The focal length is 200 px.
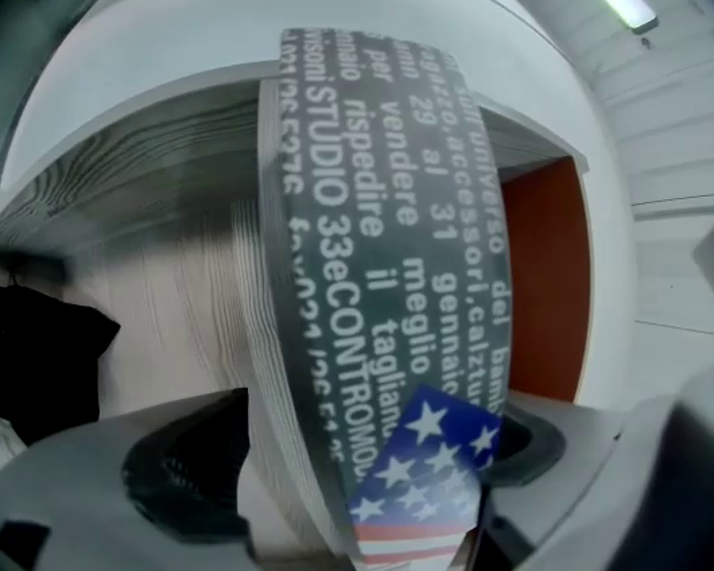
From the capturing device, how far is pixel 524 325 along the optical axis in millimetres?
170

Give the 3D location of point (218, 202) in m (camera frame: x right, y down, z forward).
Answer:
(-0.126, -0.076, 0.158)

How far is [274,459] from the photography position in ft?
0.636

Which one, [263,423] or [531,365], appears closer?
[531,365]

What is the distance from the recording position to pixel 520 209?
6.17 inches

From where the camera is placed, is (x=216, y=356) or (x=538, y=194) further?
(x=216, y=356)

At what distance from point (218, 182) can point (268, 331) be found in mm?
137

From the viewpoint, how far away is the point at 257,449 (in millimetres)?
189

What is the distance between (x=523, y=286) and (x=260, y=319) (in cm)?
26.1

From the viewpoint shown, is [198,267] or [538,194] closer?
[538,194]

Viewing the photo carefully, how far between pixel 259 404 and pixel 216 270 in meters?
0.146

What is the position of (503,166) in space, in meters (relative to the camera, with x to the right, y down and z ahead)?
(0.123, -0.101, 0.135)

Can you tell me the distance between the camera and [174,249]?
162mm

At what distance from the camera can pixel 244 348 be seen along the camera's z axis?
0.598ft

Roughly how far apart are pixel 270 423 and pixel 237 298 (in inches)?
5.60

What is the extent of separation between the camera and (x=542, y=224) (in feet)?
0.457

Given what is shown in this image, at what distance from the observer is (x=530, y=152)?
0.358 ft

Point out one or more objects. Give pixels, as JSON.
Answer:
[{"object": "book", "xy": [373, 279]}]
